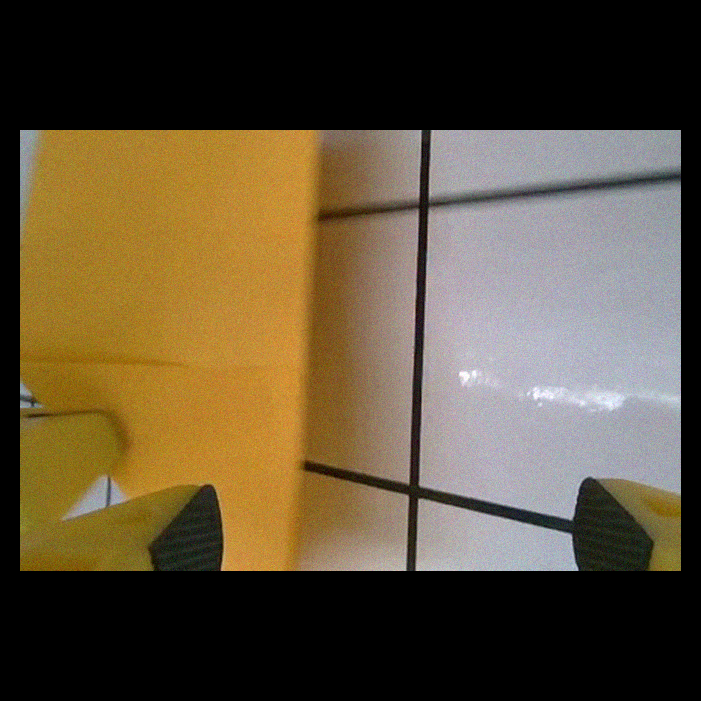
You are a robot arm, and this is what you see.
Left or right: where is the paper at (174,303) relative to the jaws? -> Going by the photo, left.
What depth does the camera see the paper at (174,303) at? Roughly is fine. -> 0.20 meters from the camera.
